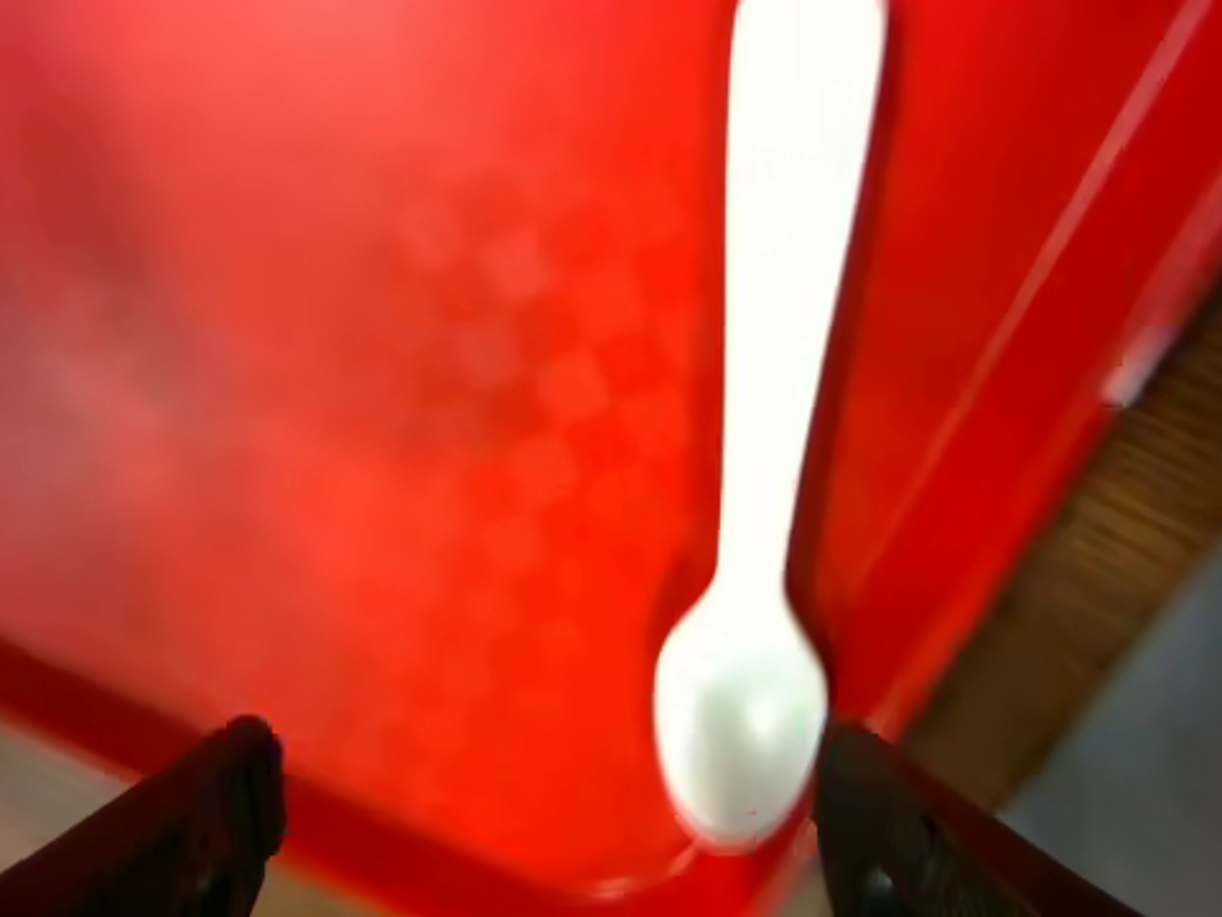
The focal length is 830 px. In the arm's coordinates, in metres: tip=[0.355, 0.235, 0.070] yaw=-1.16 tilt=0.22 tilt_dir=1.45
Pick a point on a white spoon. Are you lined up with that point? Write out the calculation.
White spoon: pixel (742, 701)
Going straight down, the gripper lands at: (619, 514)
Offset right in the image ≈ 0.026 m
Offset up in the image ≈ -0.032 m
Image right, in the arm's axes = (cos(yaw), sin(yaw)) = (cos(-1.16), sin(-1.16)) = (0.399, -0.917)
Image up, in the arm's axes = (-sin(yaw), cos(yaw)) = (0.917, 0.399)
Move = offset right · image right + offset up · image up = 0.026 · (0.399, -0.917) + (-0.032) · (0.917, 0.399) = (-0.019, -0.037) m
New position = tip + move = (0.355, 0.235) + (-0.019, -0.037) = (0.336, 0.198) m
Distance to move = √((-0.019)² + (-0.037)²) = 0.042 m
Lined up (within 0.02 m)? 0.042 ≥ 0.02, so no
